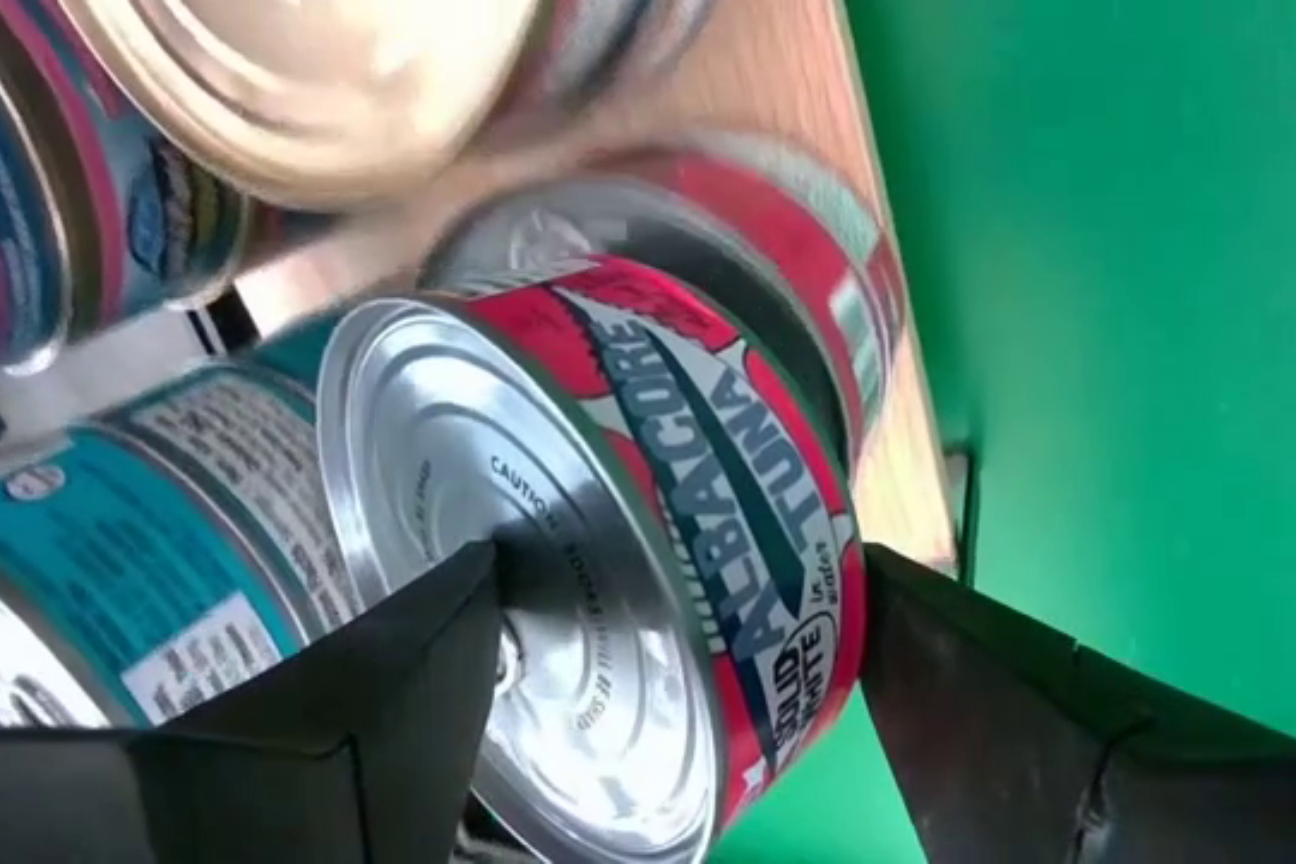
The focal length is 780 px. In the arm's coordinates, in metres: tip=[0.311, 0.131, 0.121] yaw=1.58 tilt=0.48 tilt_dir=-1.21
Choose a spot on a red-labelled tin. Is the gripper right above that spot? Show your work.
Red-labelled tin: pixel (728, 481)
Where the gripper would land: (686, 573)
Gap right in the image ≈ 0.007 m
Gap up in the image ≈ 0.023 m
Image right, in the arm's axes = (cos(yaw), sin(yaw)) = (cos(1.58), sin(1.58)) = (-0.009, 1.000)
Image up, in the arm's axes = (-sin(yaw), cos(yaw)) = (-1.000, -0.009)
Move = gap right × image right + gap up × image up = 0.007 × (-0.009, 1.000) + 0.023 × (-1.000, -0.009) = (-0.023, 0.007) m
Target = tip + move = (0.311, 0.131) + (-0.023, 0.007) = (0.288, 0.138) m
Length of the move = √((-0.023)² + 0.007²) = 0.024 m
Lined up (within 0.02 m)? 0.024 ≥ 0.02, so no
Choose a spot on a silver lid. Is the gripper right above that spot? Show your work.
Silver lid: pixel (536, 649)
Where the gripper would land: (686, 573)
Gap right in the image ≈ -0.015 m
Gap up in the image ≈ -0.005 m
Image right, in the arm's axes = (cos(yaw), sin(yaw)) = (cos(1.58), sin(1.58)) = (-0.009, 1.000)
Image up, in the arm's axes = (-sin(yaw), cos(yaw)) = (-1.000, -0.009)
Move = gap right × image right + gap up × image up = -0.015 × (-0.009, 1.000) + (-0.005) × (-1.000, -0.009) = (0.005, -0.015) m
Target = tip + move = (0.311, 0.131) + (0.005, -0.015) = (0.316, 0.116) m
Length of the move = √(0.005² + (-0.015)²) = 0.016 m
Lined up (within 0.02 m)? 0.016 < 0.02, so yes
